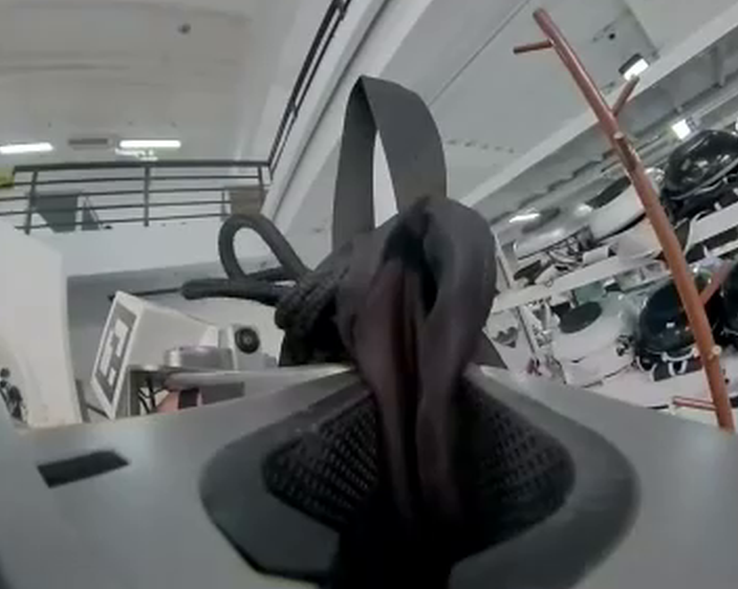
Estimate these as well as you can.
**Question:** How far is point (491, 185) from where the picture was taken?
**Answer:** 1106 mm.

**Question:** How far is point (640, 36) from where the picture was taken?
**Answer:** 1415 mm.

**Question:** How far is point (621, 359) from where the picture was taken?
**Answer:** 973 mm.

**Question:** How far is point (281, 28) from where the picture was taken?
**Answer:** 3186 mm.

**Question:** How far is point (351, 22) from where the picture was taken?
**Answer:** 1325 mm.

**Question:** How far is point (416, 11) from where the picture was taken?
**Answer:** 1047 mm.

